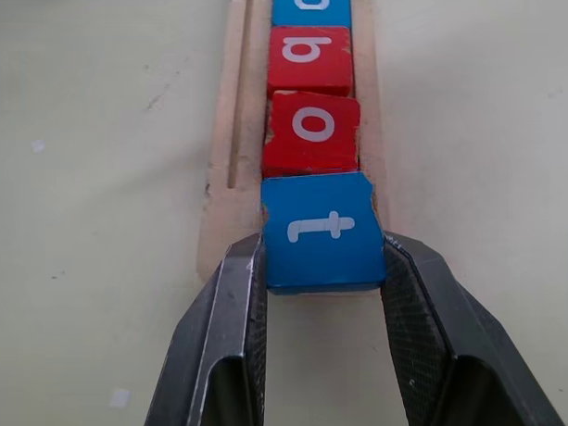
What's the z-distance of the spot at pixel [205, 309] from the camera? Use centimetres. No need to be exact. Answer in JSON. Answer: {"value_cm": 7}
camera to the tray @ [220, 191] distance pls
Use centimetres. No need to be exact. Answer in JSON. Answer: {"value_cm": 12}
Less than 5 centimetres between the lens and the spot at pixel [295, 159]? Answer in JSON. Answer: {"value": false}
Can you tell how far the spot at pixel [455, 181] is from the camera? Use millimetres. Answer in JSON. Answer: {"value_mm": 126}
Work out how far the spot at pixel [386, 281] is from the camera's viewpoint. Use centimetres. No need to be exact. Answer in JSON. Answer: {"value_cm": 9}
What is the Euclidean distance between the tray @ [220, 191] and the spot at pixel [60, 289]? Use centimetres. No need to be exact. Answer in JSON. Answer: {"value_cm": 6}
